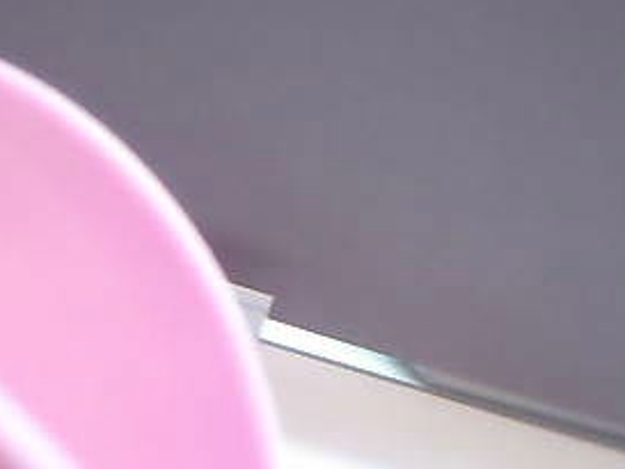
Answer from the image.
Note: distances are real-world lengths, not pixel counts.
The vector from point (333, 277) to point (616, 305) has a length of 0.158 m.
Relative to the camera, point (330, 369) sits at a depth of 0.649 m.
Looking through the camera, point (616, 305) is about 0.598 m away.
In camera coordinates, point (349, 149) has a depth of 0.563 m.
Point (106, 120) is at a depth of 0.569 m.
Point (333, 277) has a depth from the camera of 0.608 m.
